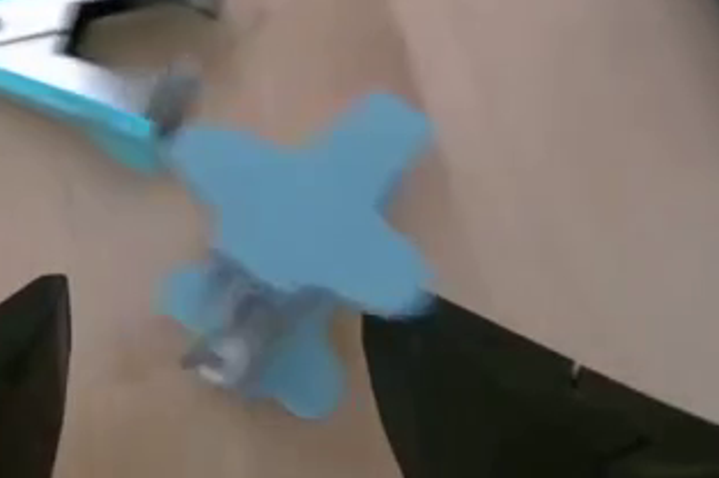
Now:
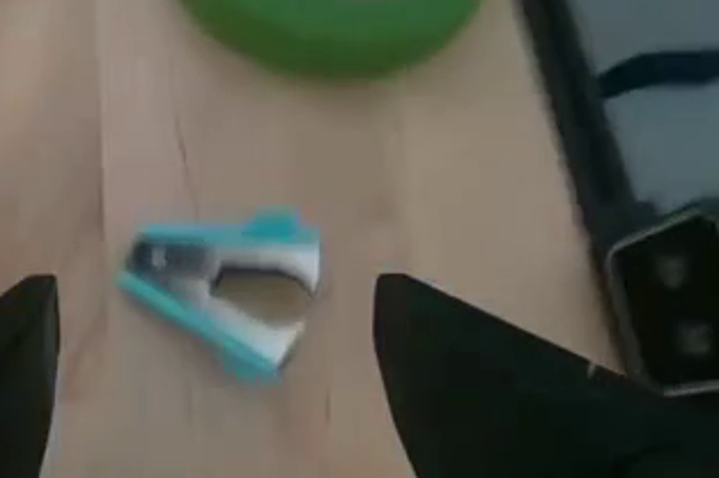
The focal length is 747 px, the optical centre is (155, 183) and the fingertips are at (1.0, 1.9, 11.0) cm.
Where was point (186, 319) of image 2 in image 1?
[41, 97]
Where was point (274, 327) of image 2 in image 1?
[153, 75]
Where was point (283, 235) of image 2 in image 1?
out of view
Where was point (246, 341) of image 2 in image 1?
[120, 104]
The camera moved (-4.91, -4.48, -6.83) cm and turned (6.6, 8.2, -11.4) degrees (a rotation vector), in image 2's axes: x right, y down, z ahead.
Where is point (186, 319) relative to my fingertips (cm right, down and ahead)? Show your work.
Match in image 1: (41, 97)
Lens distortion: small
Corrected for the turn = (41, 97) rotated by (-6.6, -8.2, 11.4) degrees = (-58, 150)
Shift in x = -58 − 186 = -244 px
Pixels from centre = -58 − 155 = -213 px
Depth = (focal length × move right − pixels from centre × move ahead) / shift = (747 × (-4.91) − (-213) × (-6.83)) / (-244) = (-3667.77 − 1454.79) / (-244) = -5122.56 / (-244) = 21.0 cm
Right of the camera = (x − centre x) × depth / focal length = (186 − 155) × 21.0 / 747 = 0.9 cm
Down from the camera = (y − centre y) × depth / focal length = (319 − 183) × 21.0 / 747 = 3.8 cm
From the fingertips = (right, down, depth) − fingertips = (0.9, 3.8, 21.0) − (1.0, 1.9, 11.0) = (-0.1, 1.9, 10.0) cm
Between the fingers? no
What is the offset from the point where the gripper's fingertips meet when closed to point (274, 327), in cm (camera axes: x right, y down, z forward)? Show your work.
Match in image 1: (153, 75)
Lens distortion: small
Corrected for the turn = (153, 75) rotated by (-6.6, -8.2, 11.4) degrees = (59, 152)
Shift in x = 59 − 274 = -215 px
Pixels from centre = 59 − 155 = -96 px
Depth = (focal length × move right − pixels from centre × move ahead) / shift = (747 × (-4.91) − (-96) × (-6.83)) / (-215) = (-3667.77 − 655.68) / (-215) = -4323.45 / (-215) = 20.1 cm
Right of the camera = (x − centre x) × depth / focal length = (274 − 155) × 20.1 / 747 = 3.2 cm
Down from the camera = (y − centre y) × depth / focal length = (327 − 183) × 20.1 / 747 = 3.9 cm
From the fingertips = (right, down, depth) − fingertips = (3.2, 3.9, 20.1) − (1.0, 1.9, 11.0) = (2.2, 2.0, 9.1) cm
Between the fingers? no
